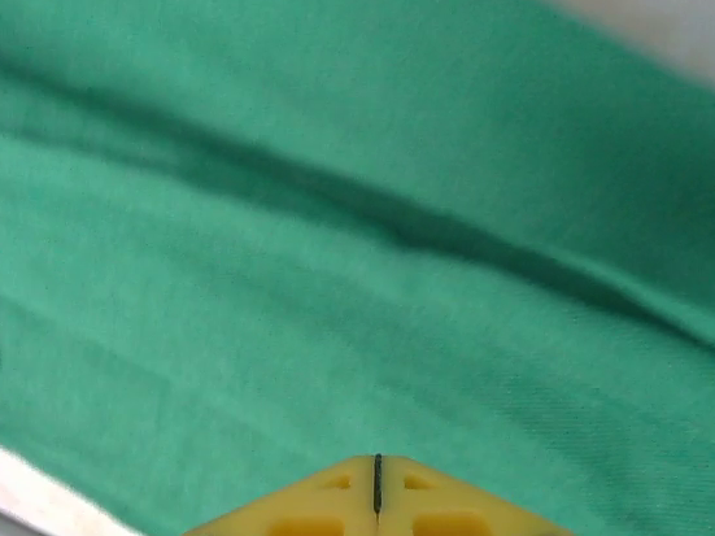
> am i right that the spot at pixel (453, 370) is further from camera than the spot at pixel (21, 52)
No
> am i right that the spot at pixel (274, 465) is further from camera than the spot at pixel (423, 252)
Yes
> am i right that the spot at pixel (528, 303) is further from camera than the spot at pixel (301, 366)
No
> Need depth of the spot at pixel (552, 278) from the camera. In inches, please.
5.6
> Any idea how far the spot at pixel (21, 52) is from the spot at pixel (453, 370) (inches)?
7.5
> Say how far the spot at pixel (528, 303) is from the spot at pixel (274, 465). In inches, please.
4.9
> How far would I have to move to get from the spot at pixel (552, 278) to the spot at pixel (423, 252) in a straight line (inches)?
1.5
